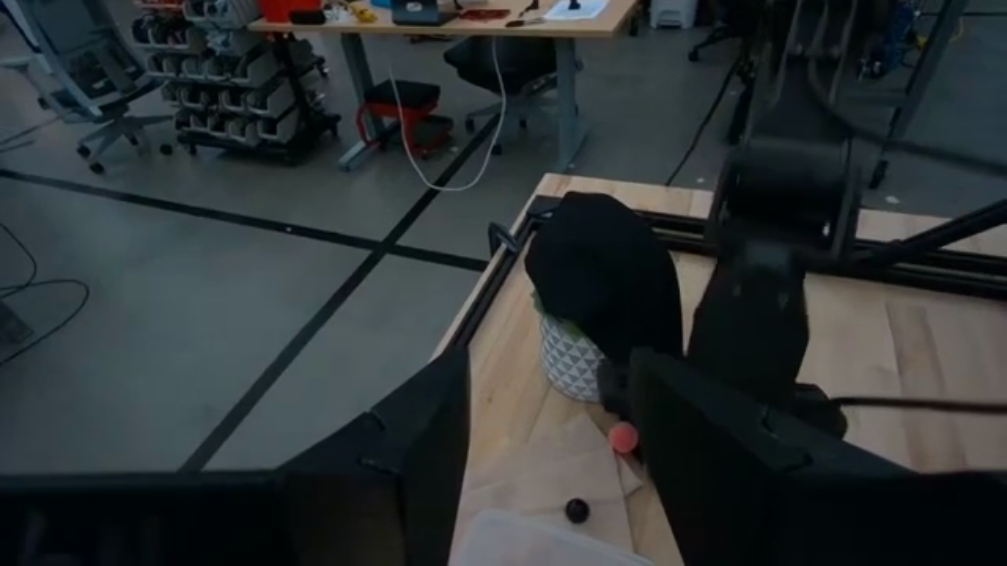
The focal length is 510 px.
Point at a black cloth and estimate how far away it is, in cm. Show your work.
Pixel: (600, 266)
Opposite edges: (543, 227), (681, 330)
Size in the image = √((681 − 543)² + (330 − 227)²) = 172 px
Real size ≈ 18.8 cm
Depth = focal length × real size / size in the image = 510 × 18.8 / 172 = 55.7 cm
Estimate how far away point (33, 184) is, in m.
3.215
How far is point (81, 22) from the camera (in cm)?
310.8
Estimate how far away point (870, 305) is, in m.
0.709
